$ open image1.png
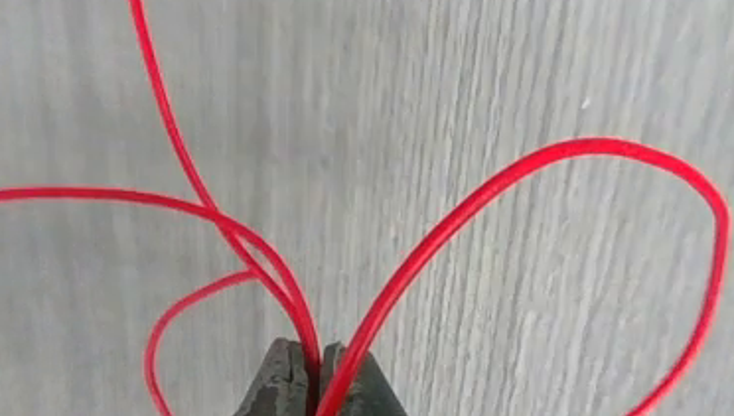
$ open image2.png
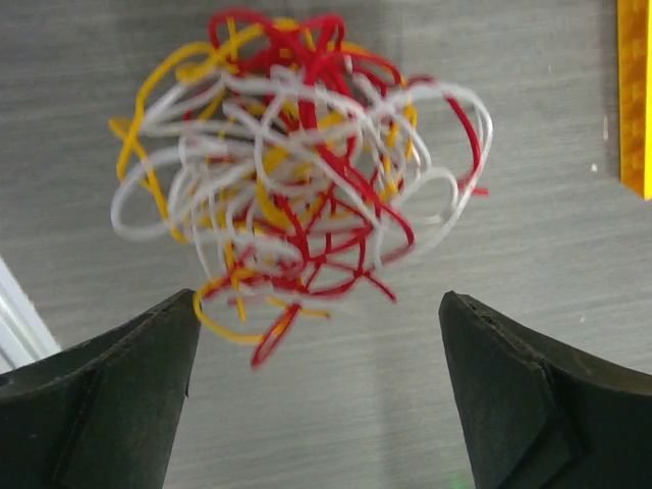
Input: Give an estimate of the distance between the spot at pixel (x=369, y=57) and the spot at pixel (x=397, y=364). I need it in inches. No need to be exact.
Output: 7
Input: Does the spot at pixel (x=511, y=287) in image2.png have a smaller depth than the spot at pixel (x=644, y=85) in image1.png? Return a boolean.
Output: false
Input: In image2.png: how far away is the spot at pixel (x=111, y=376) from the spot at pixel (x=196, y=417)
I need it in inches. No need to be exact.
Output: 7
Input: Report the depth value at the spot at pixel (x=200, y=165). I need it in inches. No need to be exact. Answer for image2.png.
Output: 6
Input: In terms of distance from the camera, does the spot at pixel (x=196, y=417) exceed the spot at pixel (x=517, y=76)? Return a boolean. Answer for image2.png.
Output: true
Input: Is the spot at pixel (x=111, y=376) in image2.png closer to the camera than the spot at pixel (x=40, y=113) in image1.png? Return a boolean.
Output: true
